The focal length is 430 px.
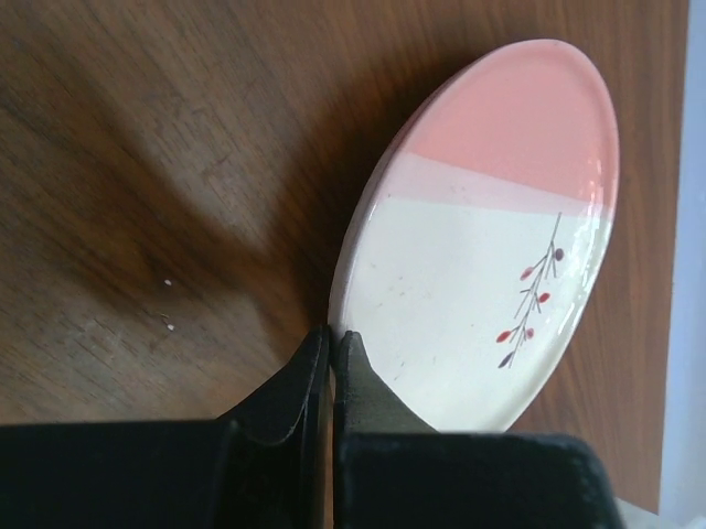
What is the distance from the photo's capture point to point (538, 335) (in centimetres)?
25.7

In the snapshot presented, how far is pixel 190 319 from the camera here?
0.15 meters

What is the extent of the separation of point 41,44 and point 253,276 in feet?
0.29

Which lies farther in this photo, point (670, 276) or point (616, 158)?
point (670, 276)

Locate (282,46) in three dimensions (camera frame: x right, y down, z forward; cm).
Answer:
(-2.5, -7.2, 13.8)

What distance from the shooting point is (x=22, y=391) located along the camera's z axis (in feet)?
0.43

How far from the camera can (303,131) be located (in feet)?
0.50

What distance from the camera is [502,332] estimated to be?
0.23 meters

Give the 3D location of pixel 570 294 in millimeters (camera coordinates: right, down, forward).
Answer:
(128, 16, 260)

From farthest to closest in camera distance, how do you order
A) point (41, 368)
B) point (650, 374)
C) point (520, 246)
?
1. point (650, 374)
2. point (520, 246)
3. point (41, 368)

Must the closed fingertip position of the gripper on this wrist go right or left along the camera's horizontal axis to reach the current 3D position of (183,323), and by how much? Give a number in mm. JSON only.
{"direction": "left", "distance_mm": 54}

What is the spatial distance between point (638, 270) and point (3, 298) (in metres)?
0.39

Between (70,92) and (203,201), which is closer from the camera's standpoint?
(70,92)

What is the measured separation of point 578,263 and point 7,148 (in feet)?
0.88

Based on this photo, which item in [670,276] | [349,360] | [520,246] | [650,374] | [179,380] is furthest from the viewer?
[650,374]

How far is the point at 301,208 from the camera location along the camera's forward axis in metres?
0.16

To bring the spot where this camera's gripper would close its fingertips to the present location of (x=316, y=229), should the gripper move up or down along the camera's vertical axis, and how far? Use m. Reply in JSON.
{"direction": "up", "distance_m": 0.039}

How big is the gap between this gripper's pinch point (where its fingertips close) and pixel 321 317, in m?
0.04

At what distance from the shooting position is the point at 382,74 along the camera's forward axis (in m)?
0.16

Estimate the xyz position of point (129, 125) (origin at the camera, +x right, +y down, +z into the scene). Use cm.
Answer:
(-6.6, -4.1, 12.3)

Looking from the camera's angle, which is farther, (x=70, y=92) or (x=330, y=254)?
(x=330, y=254)

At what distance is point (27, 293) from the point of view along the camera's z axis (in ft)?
0.41

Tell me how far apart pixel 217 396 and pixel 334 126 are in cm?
11.4

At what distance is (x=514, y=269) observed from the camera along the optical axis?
22.5 centimetres

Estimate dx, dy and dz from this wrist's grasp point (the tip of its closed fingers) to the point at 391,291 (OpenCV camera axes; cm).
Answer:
(2.1, -1.5, 2.8)

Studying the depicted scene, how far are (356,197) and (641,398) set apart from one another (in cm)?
43.5

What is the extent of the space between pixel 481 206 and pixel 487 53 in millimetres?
65
